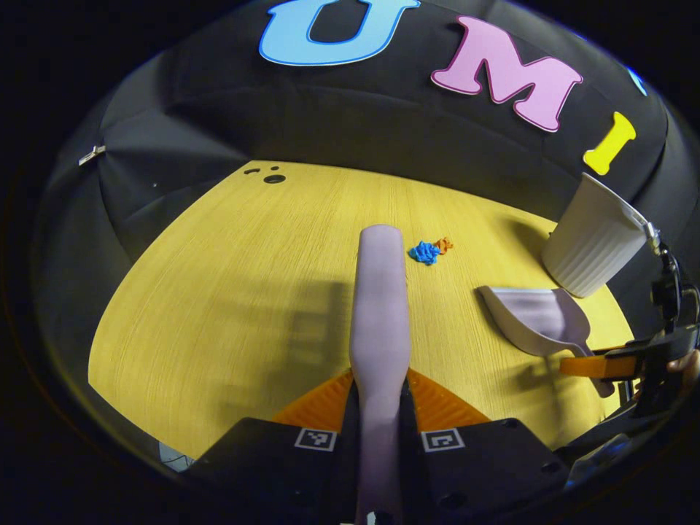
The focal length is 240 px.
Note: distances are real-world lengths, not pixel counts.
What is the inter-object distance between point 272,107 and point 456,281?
622mm

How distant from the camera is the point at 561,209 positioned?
51.6cm

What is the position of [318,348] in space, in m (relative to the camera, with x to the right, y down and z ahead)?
(-0.036, 0.106, 0.236)

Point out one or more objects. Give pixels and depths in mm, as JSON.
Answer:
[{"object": "pale lilac plastic broom", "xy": [380, 306], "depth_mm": 122}, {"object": "yellow wood-grain worktop", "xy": [217, 292], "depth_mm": 275}, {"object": "black cloth wall", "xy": [377, 123], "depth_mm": 472}]

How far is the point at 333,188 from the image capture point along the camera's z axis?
0.519 metres

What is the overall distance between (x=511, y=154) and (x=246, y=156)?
0.759m

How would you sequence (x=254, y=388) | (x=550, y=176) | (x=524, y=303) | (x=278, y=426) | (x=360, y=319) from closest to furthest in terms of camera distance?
1. (x=278, y=426)
2. (x=360, y=319)
3. (x=254, y=388)
4. (x=524, y=303)
5. (x=550, y=176)

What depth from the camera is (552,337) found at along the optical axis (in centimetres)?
24.6

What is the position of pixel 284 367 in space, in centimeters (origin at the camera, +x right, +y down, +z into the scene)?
(-7.1, 12.2, 21.4)

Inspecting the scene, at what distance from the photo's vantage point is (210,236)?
0.354 meters

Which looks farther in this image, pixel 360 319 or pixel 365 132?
pixel 365 132

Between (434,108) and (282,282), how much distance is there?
530 mm

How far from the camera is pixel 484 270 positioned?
0.363 meters

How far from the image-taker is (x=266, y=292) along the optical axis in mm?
286

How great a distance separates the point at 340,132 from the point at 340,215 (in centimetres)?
28.3

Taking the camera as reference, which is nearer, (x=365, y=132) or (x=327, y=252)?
(x=327, y=252)

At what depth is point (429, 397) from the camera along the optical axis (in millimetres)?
95

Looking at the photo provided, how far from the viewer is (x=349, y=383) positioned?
11.7cm
